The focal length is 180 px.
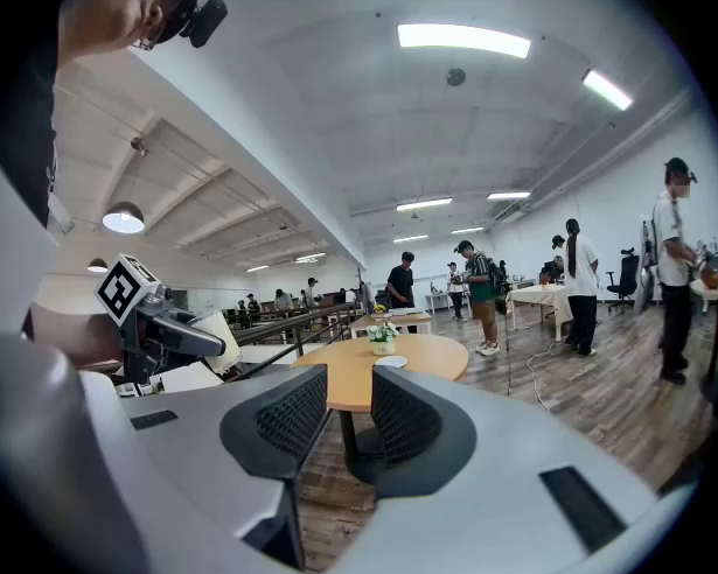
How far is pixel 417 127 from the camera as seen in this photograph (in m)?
2.234

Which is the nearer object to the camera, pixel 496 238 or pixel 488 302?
pixel 488 302

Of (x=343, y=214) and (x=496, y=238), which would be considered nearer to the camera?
(x=343, y=214)

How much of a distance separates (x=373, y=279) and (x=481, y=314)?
4.236 m

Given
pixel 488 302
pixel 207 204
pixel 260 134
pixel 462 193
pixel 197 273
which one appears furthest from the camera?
pixel 197 273

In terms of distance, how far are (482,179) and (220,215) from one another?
6.841 metres

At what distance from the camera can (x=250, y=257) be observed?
5.769 meters

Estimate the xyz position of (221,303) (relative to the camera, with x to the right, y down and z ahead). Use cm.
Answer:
(-475.4, 60.1, 515.9)

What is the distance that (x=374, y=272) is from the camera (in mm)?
6221

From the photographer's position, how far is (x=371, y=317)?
7.901ft

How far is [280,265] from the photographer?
5.795 m

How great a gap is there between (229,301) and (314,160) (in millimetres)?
5461

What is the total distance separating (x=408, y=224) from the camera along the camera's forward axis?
19.570 feet

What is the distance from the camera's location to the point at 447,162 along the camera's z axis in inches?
120.64

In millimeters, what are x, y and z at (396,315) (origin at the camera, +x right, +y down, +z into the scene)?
(520, 399, 2424)

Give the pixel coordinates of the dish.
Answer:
(391, 362)

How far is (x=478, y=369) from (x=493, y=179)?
14.964 feet

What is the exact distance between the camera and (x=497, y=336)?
270.0 cm
